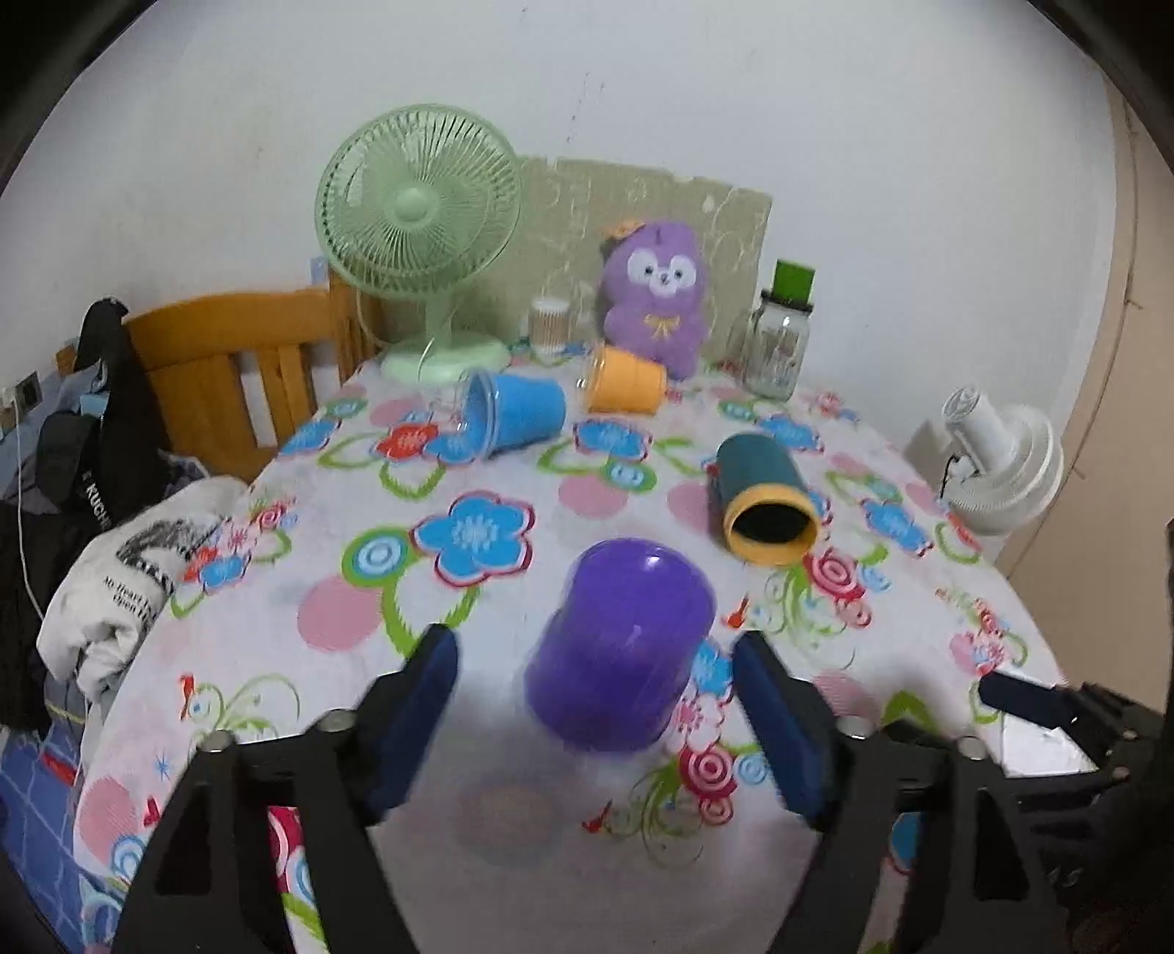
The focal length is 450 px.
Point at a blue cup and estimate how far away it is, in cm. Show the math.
Position in the image: (507, 412)
Opposite edges: (510, 448), (517, 376)
Apparent span = sqrt((517 - 510)^2 + (448 - 376)^2) = 72 px
Actual span ≈ 6.0 cm
Distance = focal length * actual span / apparent span = 450 * 6.0 / 72 = 37.5 cm
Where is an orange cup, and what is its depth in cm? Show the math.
Position in the image: (621, 382)
Opposite edges: (621, 412), (632, 355)
Apparent span = sqrt((632 - 621)^2 + (412 - 355)^2) = 58 px
Actual span ≈ 5.9 cm
Distance = focal length * actual span / apparent span = 450 * 5.9 / 58 = 45.8 cm
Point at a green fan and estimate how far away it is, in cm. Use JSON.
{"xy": [417, 207], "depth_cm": 33.2}
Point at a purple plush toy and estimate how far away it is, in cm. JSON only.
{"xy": [654, 276], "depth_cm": 51.5}
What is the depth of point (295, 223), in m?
0.467
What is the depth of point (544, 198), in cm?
51.1
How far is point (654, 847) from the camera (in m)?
0.151
